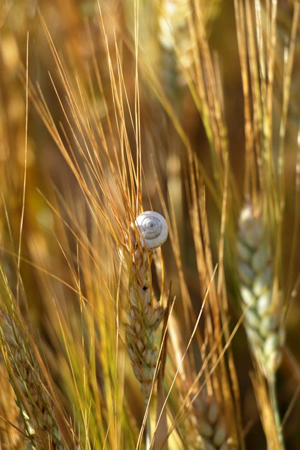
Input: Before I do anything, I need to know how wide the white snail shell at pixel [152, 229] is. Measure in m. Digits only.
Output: 0.012
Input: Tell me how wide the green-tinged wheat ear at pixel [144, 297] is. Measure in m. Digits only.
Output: 0.012
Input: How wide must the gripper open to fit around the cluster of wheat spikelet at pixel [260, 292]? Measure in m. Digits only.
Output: 0.016
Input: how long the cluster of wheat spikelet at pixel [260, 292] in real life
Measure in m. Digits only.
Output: 0.075
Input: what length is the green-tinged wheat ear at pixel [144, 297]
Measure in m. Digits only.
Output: 0.061
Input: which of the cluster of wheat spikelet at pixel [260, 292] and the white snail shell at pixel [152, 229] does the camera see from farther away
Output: cluster of wheat spikelet
